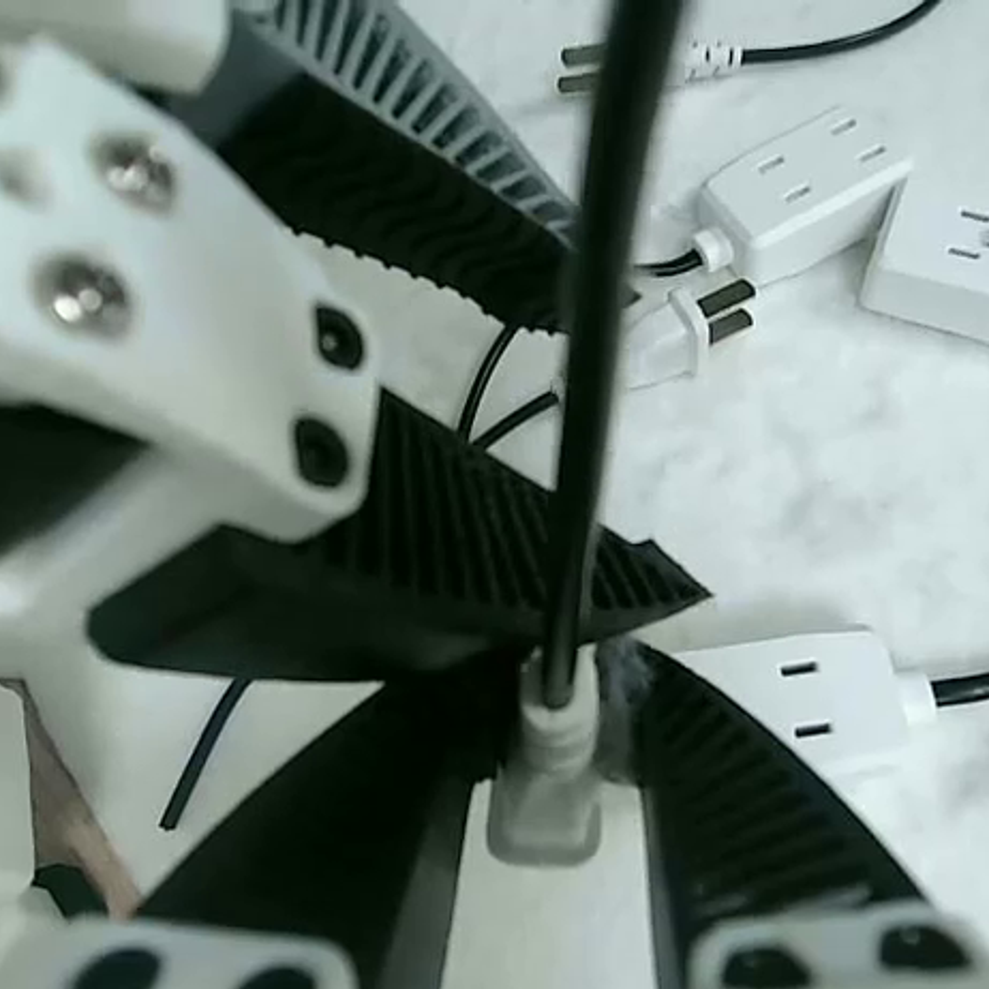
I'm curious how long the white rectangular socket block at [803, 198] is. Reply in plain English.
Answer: Measured end to end, the white rectangular socket block at [803, 198] is approximately 53 mm.
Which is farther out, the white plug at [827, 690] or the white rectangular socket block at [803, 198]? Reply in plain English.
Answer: Of the white plug at [827, 690] and the white rectangular socket block at [803, 198], the one farther from the camera is the white rectangular socket block.
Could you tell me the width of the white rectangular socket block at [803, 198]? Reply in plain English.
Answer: The breadth of the white rectangular socket block at [803, 198] is about 32 mm.
